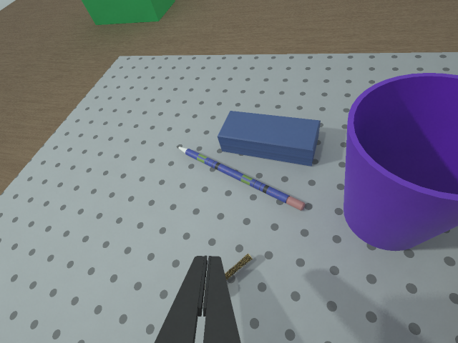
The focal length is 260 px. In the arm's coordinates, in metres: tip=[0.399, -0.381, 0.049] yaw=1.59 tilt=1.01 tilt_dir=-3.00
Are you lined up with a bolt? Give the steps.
Bolt: at (238, 266)
Going straight down, the gripper lands at: (225, 280)
Error right in the picture ≈ 0.010 m
Error up in the picture ≈ 0.010 m
Picture right, in the arm's axes = (cos(yaw), sin(yaw)) = (cos(1.59), sin(1.59)) = (-0.019, 1.000)
Picture up, in the arm's axes = (-sin(yaw), cos(yaw)) = (-1.000, -0.019)
Move = error right × picture right + error up × picture up = 0.010 × (-0.019, 1.000) + 0.010 × (-1.000, -0.019) = (-0.010, 0.010) m
New position = tip + move = (0.399, -0.381) + (-0.010, 0.010) = (0.389, -0.371) m
Distance to move = √((-0.010)² + 0.010²) = 0.014 m
Lined up (within 0.02 m)? 0.014 < 0.02, so yes
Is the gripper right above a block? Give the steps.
Block: at (270, 137)
Going straight down, the gripper lands at: (225, 280)
Error right in the picture ≈ 0.043 m
Error up in the picture ≈ 0.118 m
Picture right, in the arm's axes = (cos(yaw), sin(yaw)) = (cos(1.59), sin(1.59)) = (-0.019, 1.000)
Picture up, in the arm's axes = (-sin(yaw), cos(yaw)) = (-1.000, -0.019)
Move = error right × picture right + error up × picture up = 0.043 × (-0.019, 1.000) + 0.118 × (-1.000, -0.019) = (-0.119, 0.041) m
New position = tip + move = (0.399, -0.381) + (-0.119, 0.041) = (0.280, -0.340) m
Distance to move = √((-0.119)² + 0.041²) = 0.126 m
Lined up (within 0.02 m)? 0.126 ≥ 0.02, so no
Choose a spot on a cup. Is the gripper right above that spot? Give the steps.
Cup: at (408, 149)
Going straight down, the gripper lands at: (225, 280)
Error right in the picture ≈ 0.137 m
Error up in the picture ≈ 0.074 m
Picture right, in the arm's axes = (cos(yaw), sin(yaw)) = (cos(1.59), sin(1.59)) = (-0.019, 1.000)
Picture up, in the arm's axes = (-sin(yaw), cos(yaw)) = (-1.000, -0.019)
Move = error right × picture right + error up × picture up = 0.137 × (-0.019, 1.000) + 0.074 × (-1.000, -0.019) = (-0.077, 0.136) m
New position = tip + move = (0.399, -0.381) + (-0.077, 0.136) = (0.322, -0.245) m
Distance to move = √((-0.077)² + 0.136²) = 0.156 m
Lined up (within 0.02 m)? 0.156 ≥ 0.02, so no
